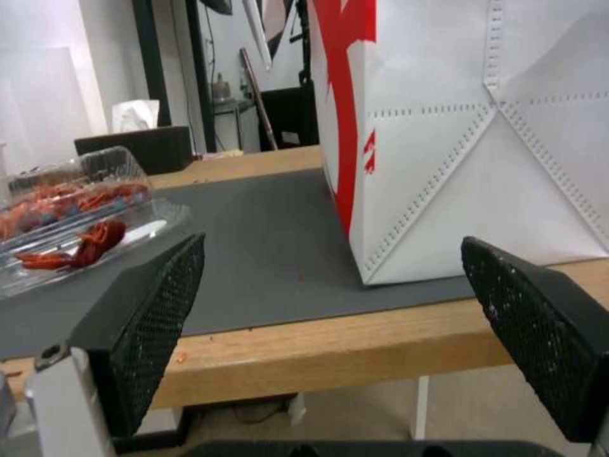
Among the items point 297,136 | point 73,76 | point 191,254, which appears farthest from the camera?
point 297,136

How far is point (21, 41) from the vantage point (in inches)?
29.34

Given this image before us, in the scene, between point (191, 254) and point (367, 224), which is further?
point (367, 224)

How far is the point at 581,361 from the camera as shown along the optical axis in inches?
2.78

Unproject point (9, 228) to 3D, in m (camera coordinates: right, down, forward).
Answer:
(-0.389, 0.000, 0.399)

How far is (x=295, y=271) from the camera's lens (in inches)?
11.78

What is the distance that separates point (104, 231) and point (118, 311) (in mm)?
327

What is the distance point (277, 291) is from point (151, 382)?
19.2 cm

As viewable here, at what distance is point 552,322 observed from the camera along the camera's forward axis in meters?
0.078

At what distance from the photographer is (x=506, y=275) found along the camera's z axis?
9.5 cm

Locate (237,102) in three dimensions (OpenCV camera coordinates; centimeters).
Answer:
(-42.2, -58.4, 189.1)

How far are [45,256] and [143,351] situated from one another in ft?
1.074

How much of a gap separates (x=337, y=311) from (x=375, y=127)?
0.108 m

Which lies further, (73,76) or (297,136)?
(297,136)

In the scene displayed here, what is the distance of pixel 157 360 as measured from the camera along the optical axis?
0.088 m

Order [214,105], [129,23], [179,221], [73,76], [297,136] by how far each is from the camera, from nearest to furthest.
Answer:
[179,221] → [73,76] → [129,23] → [214,105] → [297,136]

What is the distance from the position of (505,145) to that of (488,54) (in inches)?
1.99

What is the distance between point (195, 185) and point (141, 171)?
12.5 cm

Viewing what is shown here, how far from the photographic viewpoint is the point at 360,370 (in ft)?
0.695

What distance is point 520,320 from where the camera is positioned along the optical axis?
0.090m

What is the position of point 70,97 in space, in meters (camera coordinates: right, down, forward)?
(-0.573, -0.240, 0.741)

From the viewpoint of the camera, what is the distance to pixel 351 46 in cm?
21.6

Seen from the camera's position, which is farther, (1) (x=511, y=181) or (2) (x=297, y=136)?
(2) (x=297, y=136)
